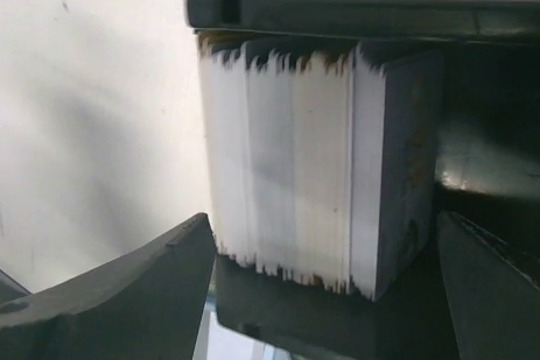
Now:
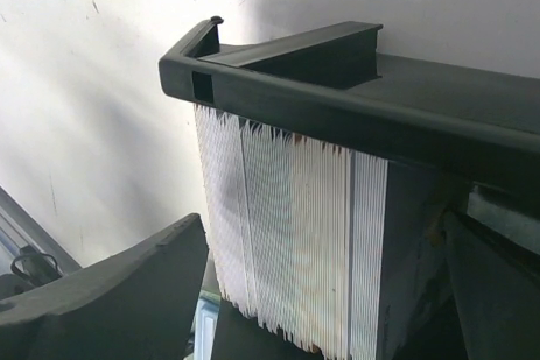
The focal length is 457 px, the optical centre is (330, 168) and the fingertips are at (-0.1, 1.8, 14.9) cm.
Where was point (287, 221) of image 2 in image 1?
[290, 155]
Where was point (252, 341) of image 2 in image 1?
[252, 286]
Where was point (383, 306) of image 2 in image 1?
[381, 224]
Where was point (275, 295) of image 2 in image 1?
[276, 234]
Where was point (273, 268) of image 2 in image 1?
[274, 207]
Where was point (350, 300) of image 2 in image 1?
[351, 217]
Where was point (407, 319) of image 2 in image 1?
[397, 252]
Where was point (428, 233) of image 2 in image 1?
[411, 173]
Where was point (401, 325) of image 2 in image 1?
[393, 255]
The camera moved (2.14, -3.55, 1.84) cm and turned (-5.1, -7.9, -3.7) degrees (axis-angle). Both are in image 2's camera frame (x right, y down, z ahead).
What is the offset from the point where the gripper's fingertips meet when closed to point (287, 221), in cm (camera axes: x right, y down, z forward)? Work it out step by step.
In image 1: (290, 155)
Lens distortion: small
Without the rotation = (290, 155) rotated by (5.1, 7.9, 3.7) degrees = (355, 114)
Shift in y = 114 − 221 = -107 px
Pixels from centre = 114 − 168 = -54 px
Depth = (focal length × move down − pixels from centre × move ahead) / shift = (457 × (-3.55) − (-54) × 1.84) / (-107) = (-1622.35 − (-99.36)) / (-107) = -1522.99 / (-107) = 14.2 cm
Right of the camera = (x − centre x) × depth / focal length = (287 − 330) × 14.2 / 457 = -1.3 cm
Down from the camera = (y − centre y) × depth / focal length = (221 − 168) × 14.2 / 457 = 1.6 cm
From the fingertips = (right, down, depth) − fingertips = (-1.3, 1.6, 14.2) − (-0.1, 1.8, 14.9) = (-1.2, -0.2, -0.7) cm
If I closed now, would that point be between the fingertips? yes
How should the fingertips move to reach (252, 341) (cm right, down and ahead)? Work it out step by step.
In image 1: (252, 286)
Lens distortion: small
Without the rotation = (252, 286) rotated by (5.1, 7.9, 3.7) degrees = (311, 239)
Shift in y = 239 − 341 = -102 px
Pixels from centre = 239 − 168 = 71 px
Depth = (focal length × move down − pixels from centre × move ahead) / shift = (457 × (-3.55) − 71 × 1.84) / (-102) = (-1622.35 − 130.64) / (-102) = -1752.99 / (-102) = 17.2 cm
Right of the camera = (x − centre x) × depth / focal length = (252 − 330) × 17.2 / 457 = -2.9 cm
Down from the camera = (y − centre y) × depth / focal length = (341 − 168) × 17.2 / 457 = 6.5 cm
From the fingertips = (right, down, depth) − fingertips = (-2.9, 6.5, 17.2) − (-0.1, 1.8, 14.9) = (-2.8, 4.7, 2.3) cm
If I closed now, would that point be between the fingertips? no
